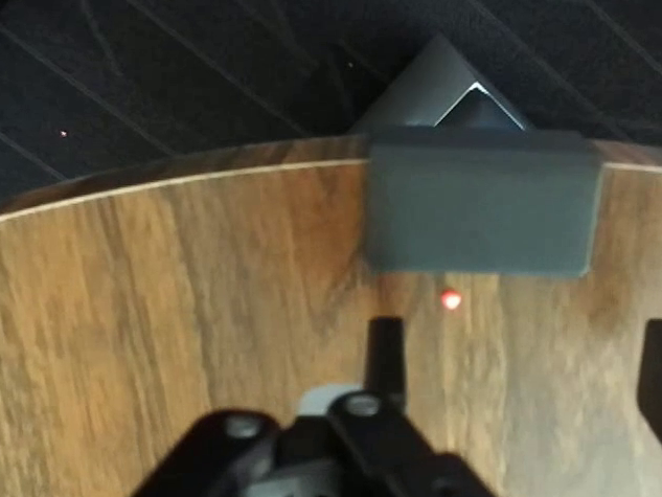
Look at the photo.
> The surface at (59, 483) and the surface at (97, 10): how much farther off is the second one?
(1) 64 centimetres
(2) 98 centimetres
(2) 98 centimetres
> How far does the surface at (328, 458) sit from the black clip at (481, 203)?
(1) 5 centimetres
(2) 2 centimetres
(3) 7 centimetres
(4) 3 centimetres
(3) 7 centimetres
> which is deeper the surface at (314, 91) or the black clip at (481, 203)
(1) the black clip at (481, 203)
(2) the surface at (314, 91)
(2) the surface at (314, 91)
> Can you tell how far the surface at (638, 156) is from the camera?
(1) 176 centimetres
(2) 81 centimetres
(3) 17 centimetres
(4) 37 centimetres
(3) 17 centimetres
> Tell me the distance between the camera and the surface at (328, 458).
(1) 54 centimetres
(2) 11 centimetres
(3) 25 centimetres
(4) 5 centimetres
(2) 11 centimetres
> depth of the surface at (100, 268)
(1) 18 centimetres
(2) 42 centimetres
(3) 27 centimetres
(1) 18 centimetres
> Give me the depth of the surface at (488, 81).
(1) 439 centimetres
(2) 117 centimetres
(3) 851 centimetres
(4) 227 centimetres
(2) 117 centimetres
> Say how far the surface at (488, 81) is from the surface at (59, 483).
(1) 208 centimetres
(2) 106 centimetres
(2) 106 centimetres
